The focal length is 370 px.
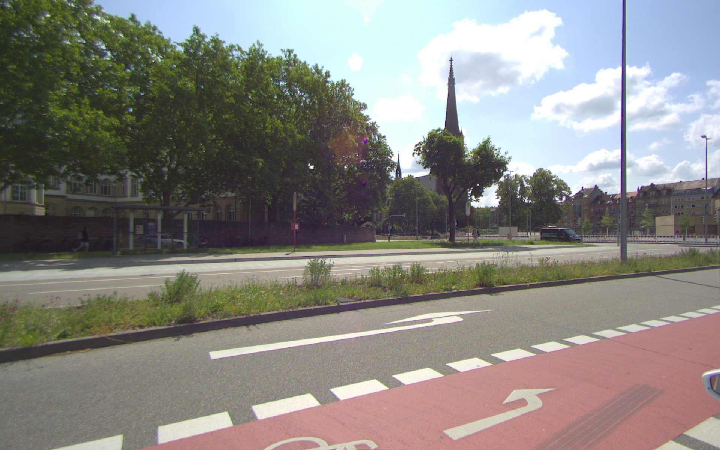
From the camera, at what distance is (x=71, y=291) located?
27.7 ft

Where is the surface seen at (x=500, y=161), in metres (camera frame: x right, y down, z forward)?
(12.96, -6.00, 34.89)

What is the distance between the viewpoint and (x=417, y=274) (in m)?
9.06

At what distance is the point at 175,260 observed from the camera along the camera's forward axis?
56.9 feet

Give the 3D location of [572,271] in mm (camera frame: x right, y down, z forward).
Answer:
(6162, 1245, 10846)

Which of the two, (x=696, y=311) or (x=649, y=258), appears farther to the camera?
(x=649, y=258)

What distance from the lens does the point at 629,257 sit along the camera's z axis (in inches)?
616

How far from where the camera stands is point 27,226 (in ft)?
73.9

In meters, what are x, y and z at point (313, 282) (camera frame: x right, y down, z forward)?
(-0.99, 1.05, 7.42)

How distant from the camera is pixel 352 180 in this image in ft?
163

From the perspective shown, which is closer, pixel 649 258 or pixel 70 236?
pixel 649 258

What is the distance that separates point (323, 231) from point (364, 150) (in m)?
10.9

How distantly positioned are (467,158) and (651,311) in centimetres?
3019

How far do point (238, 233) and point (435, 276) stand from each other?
94.9ft

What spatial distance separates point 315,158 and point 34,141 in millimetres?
20645

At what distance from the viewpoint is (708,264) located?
49.1 ft

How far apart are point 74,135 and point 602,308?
2277 cm

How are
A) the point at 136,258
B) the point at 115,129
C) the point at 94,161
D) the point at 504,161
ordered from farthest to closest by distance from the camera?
the point at 504,161, the point at 115,129, the point at 94,161, the point at 136,258

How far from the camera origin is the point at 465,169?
1350 inches

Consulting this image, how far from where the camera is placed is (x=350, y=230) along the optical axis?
174 ft

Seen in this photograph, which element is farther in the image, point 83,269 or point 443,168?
point 443,168

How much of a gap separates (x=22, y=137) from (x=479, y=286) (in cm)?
2298

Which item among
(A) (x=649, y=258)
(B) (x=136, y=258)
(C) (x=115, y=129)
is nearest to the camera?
(A) (x=649, y=258)
